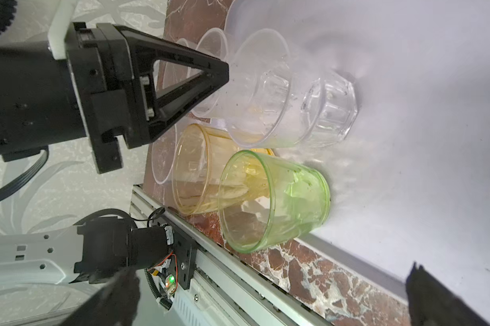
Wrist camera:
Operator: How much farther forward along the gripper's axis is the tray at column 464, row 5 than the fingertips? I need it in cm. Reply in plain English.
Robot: The axial distance from the jaws to the tray at column 464, row 5 is 13.2 cm.
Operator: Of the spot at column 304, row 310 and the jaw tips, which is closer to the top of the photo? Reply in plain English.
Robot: The jaw tips are closer to the top edge than the spot at column 304, row 310.
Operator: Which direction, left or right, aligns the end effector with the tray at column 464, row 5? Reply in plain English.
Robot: Relative to my fingers, the tray at column 464, row 5 is on my right.
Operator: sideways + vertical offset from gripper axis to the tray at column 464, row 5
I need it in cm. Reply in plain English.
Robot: To line the gripper up with the tray at column 464, row 5 in its own frame, it should move 13.3 cm right and 7.5 cm up.
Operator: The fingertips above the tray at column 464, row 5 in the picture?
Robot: No.
